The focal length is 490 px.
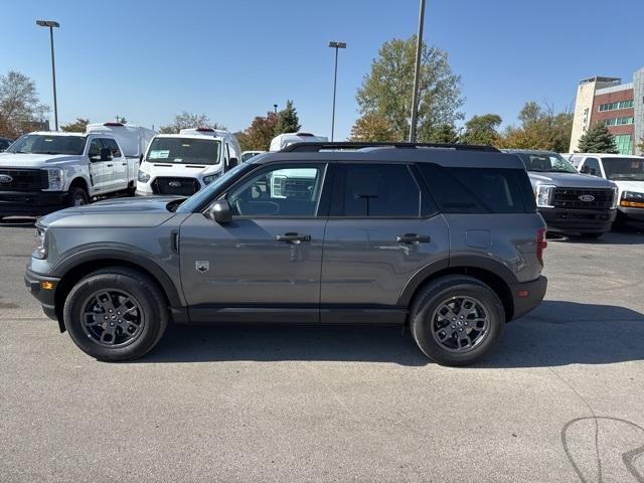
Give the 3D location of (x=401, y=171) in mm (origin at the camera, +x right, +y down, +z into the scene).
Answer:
(683, -597, 4180)

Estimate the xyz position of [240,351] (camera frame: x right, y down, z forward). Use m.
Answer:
(-0.72, 0.98, 4.35)

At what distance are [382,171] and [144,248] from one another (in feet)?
6.76

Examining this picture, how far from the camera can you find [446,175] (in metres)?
4.21

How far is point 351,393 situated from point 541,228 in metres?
2.14

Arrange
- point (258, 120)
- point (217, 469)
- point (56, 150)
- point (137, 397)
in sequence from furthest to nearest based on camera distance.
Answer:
1. point (258, 120)
2. point (56, 150)
3. point (137, 397)
4. point (217, 469)

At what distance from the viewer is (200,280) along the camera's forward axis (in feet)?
13.1

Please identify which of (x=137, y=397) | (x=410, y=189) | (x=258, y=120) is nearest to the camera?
(x=137, y=397)

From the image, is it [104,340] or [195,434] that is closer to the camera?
[195,434]

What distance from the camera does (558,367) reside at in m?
4.23

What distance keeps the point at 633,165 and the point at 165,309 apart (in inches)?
527

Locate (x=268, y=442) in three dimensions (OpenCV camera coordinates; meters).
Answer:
(-0.33, 1.23, 3.01)

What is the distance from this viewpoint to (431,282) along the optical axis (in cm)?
417

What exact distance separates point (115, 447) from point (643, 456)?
10.4ft

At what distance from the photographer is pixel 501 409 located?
3.50 m

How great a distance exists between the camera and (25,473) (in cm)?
265

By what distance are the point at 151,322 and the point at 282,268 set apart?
1.16m

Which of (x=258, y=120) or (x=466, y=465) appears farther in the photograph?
(x=258, y=120)

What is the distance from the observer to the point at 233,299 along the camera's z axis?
4.05m

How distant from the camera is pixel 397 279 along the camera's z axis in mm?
4062

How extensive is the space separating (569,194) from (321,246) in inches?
346

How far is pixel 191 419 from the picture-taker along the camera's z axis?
128 inches
